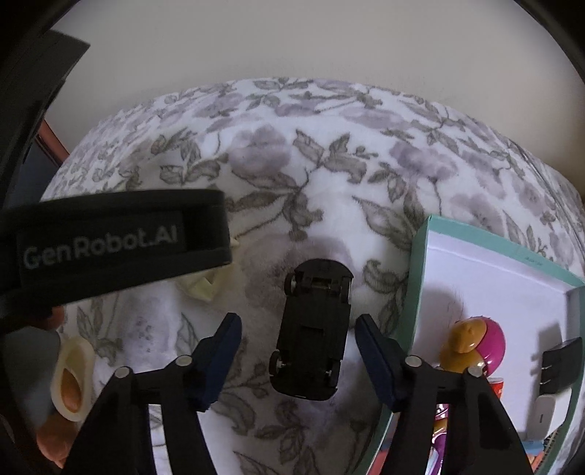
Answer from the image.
Estimate the overturned black toy car's real width, not how big it looks in the image. I need it in mm. Reply in plain English. The width across the overturned black toy car works out to 34 millimetres.
Checking: how far is the teal box from my camera right now, in mm? Reply in plain English. From the viewpoint of this photo, the teal box is 110 millimetres away.
which one is more distant the overturned black toy car or the floral blanket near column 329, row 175
Reply in plain English. Of the overturned black toy car and the floral blanket, the one with the larger depth is the floral blanket.
